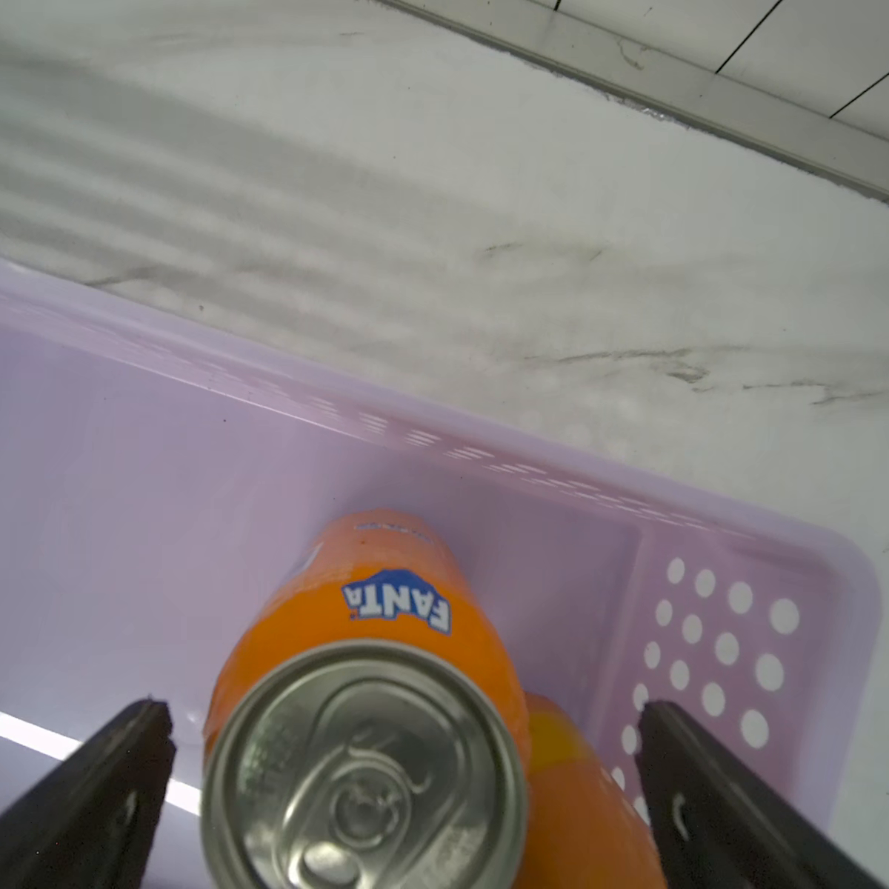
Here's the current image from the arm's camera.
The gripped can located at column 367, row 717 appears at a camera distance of 0.083 meters.
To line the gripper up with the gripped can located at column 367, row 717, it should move 0.007 meters to the left and 0.013 meters up.
